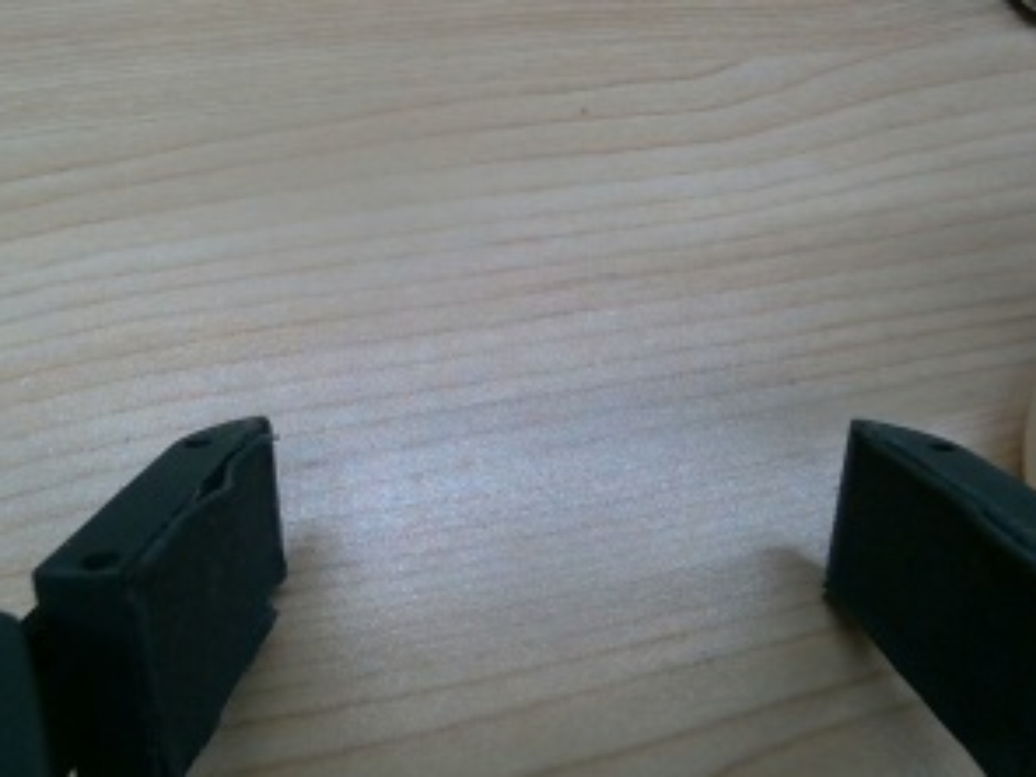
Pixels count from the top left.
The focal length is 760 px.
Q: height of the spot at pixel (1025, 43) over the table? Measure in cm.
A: 0.0 centimetres.
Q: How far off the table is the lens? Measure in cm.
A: 10.1 centimetres.
